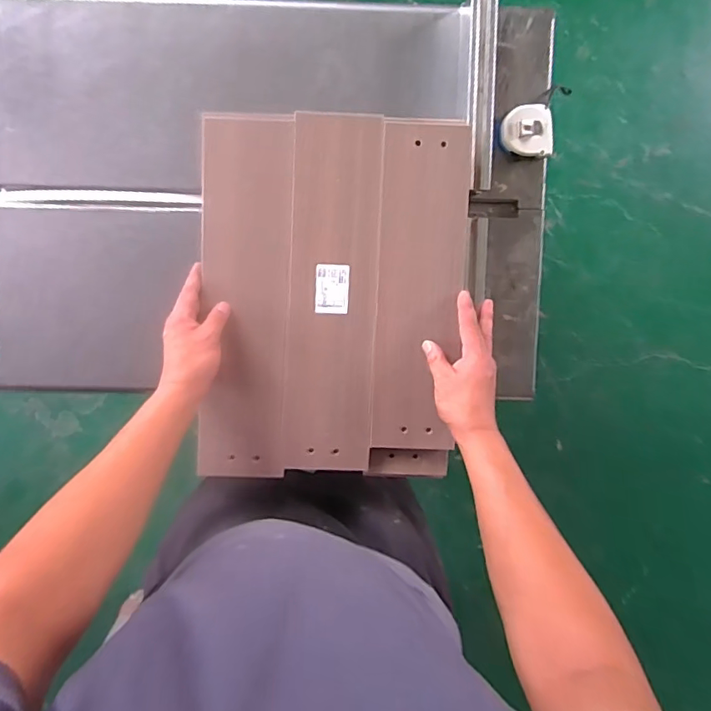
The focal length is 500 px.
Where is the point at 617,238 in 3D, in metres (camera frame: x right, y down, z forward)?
(0.934, -0.430, 1.778)

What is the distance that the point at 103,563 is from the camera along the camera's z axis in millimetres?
439

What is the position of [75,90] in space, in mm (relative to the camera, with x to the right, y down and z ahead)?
(-390, -369, 631)

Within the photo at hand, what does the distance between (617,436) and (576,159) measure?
3.445ft

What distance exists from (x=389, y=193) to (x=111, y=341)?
18.43 inches

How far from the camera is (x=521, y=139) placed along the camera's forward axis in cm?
66.3

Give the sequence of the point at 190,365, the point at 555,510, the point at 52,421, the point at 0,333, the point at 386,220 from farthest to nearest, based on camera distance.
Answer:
the point at 555,510, the point at 52,421, the point at 0,333, the point at 386,220, the point at 190,365

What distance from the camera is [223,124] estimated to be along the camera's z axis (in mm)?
573

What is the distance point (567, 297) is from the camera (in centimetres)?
177.4

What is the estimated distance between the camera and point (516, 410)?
163.5 centimetres

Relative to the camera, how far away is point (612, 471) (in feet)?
6.520

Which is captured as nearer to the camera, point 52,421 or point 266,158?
point 266,158

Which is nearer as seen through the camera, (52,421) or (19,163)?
(19,163)

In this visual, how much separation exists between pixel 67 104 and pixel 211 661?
2.267 feet

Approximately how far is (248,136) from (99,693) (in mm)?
535

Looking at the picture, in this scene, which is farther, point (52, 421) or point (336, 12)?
point (52, 421)

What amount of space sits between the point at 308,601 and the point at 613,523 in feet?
6.210

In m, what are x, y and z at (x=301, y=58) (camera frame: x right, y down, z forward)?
(-0.075, -0.413, 0.638)

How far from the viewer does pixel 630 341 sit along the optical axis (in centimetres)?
189.4

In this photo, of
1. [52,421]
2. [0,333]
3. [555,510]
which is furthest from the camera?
[555,510]

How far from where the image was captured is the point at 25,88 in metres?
0.622

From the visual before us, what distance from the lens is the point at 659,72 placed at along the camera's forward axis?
63.83 inches

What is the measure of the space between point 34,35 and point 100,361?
0.470m
